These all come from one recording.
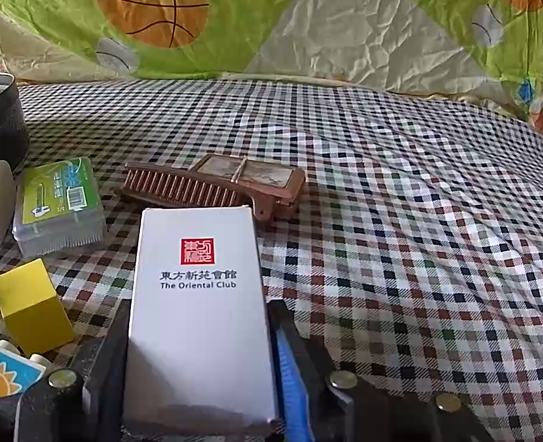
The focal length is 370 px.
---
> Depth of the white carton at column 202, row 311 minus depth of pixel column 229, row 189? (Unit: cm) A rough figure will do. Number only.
-10
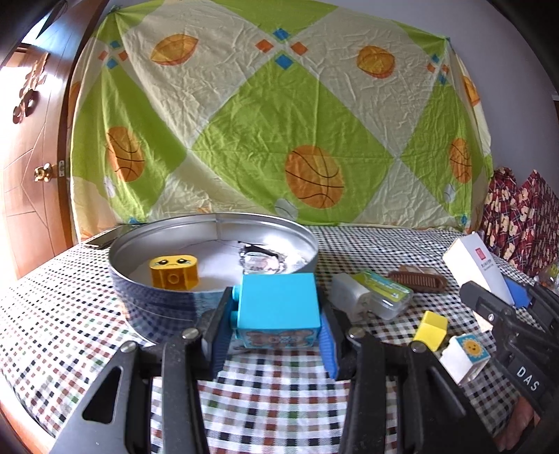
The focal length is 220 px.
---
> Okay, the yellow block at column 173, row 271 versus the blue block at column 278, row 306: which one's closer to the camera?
blue block
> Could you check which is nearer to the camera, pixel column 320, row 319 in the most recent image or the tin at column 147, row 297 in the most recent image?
pixel column 320, row 319 in the most recent image
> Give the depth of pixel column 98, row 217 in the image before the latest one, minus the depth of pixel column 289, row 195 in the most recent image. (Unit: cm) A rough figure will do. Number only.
-35
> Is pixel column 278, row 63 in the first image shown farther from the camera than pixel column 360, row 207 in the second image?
No
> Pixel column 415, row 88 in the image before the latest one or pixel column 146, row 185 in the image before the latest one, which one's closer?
pixel column 146, row 185 in the image before the latest one
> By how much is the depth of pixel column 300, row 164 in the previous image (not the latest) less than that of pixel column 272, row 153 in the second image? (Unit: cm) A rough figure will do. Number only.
19
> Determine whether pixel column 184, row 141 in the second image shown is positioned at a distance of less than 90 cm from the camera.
Yes
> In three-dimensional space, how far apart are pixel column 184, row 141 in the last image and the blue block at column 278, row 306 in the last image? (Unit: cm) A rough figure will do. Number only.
52
